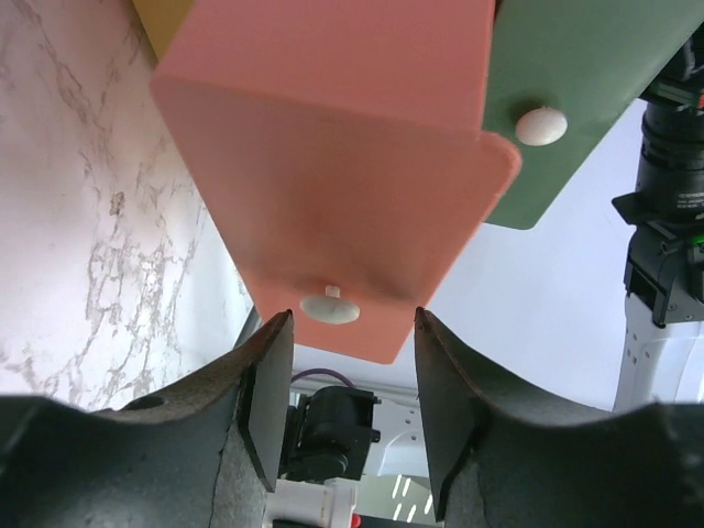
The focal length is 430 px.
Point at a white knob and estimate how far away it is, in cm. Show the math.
Position in the image: (541, 127)
Endpoints: (516, 126), (567, 126)
Apparent span = 567 - 516 = 51 px
Real span ~ 2.1 cm
Distance = focal length * real span / apparent span = 430 * 2.1 / 51 = 17.7 cm
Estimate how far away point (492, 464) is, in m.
0.062
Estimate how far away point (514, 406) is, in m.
0.069
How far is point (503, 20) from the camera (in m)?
0.154
